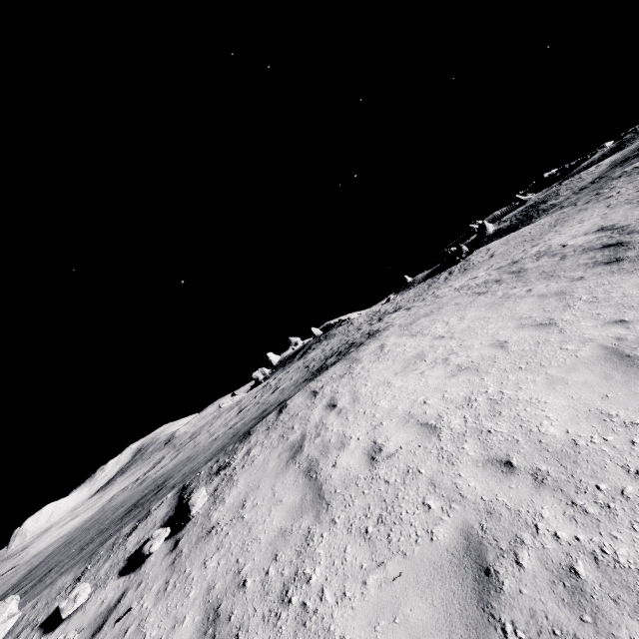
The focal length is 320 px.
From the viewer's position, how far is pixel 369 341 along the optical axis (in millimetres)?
13539

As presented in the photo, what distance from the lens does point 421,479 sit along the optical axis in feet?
14.8

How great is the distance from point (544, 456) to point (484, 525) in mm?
1185

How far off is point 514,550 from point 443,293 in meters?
19.5

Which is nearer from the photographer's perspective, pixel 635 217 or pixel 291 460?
pixel 291 460

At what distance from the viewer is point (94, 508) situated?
18562 millimetres

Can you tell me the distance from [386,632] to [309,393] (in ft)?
20.9

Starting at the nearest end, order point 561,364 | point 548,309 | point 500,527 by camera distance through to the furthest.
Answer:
point 500,527 → point 561,364 → point 548,309

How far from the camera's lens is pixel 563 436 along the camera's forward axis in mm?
4070

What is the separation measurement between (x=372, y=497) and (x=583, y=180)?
2451 inches

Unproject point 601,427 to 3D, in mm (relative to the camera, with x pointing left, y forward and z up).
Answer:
(-3488, 3951, -1340)

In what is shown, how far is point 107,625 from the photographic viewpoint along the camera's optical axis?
499cm

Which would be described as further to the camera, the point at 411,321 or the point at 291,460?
the point at 411,321

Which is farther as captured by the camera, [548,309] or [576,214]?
[576,214]

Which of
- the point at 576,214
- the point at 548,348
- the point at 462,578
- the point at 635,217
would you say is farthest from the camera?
the point at 576,214

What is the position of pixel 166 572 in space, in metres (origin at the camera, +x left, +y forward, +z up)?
(2.59, 5.39, -4.27)

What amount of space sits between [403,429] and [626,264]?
796 centimetres

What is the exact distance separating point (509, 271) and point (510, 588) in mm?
15022

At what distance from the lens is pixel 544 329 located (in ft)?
23.1

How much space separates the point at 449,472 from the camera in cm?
440

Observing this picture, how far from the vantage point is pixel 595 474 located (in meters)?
3.45

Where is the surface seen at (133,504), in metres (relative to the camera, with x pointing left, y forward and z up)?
(6.88, 11.81, -6.85)

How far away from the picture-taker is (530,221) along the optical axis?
152 feet
